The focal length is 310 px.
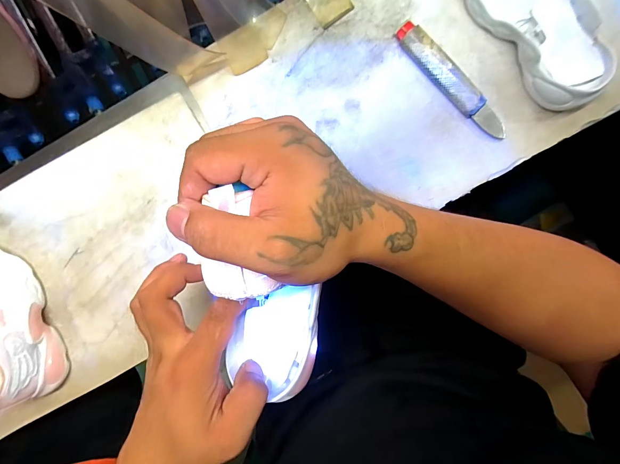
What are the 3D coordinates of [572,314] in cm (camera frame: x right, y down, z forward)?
(17.7, 5.6, 20.9)

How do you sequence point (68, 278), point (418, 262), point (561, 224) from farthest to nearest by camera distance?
point (561, 224), point (68, 278), point (418, 262)

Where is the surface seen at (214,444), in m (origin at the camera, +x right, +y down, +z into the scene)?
(-0.064, 0.142, 0.207)

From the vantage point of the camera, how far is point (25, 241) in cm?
39.0

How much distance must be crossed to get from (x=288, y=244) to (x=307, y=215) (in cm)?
1.8

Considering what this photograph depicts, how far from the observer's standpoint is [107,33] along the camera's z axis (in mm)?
262

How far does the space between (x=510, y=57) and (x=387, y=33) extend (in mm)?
137

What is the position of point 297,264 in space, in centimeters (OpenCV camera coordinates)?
(-0.6, 1.6, 15.5)

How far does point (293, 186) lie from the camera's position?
0.153m

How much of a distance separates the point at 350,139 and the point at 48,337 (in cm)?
42.8

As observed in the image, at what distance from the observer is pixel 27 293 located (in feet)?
1.213

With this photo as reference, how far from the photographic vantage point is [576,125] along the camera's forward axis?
0.343 metres

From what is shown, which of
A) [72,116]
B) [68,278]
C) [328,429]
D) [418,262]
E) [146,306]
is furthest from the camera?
[72,116]

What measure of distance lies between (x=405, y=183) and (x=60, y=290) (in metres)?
0.443

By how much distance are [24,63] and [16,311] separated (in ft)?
1.063

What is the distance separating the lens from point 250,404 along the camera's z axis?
0.214 m

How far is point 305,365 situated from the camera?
0.790 feet

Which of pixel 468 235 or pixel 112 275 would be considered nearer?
pixel 468 235

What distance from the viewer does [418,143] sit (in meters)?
0.356

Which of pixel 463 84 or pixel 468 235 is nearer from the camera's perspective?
pixel 468 235

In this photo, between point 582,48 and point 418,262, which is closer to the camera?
point 418,262

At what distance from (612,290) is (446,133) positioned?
21.5cm

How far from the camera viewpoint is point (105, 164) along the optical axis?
381 millimetres
